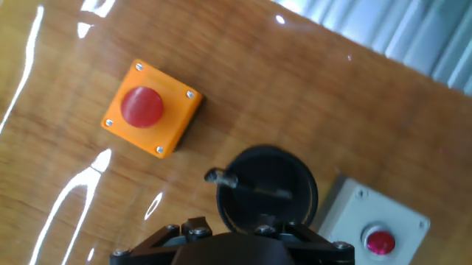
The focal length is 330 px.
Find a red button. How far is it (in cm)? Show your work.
Position in the image: (151, 110)
Edge pixels: (121, 107), (163, 107)
Size in the image = 163 - 121 = 42 px
Actual size ~ 3.9 cm
Depth = focal length * actual size / size in the image = 330 * 3.9 / 42 = 30.6 cm
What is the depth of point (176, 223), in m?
0.40
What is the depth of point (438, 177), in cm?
38.0
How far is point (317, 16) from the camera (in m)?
0.39
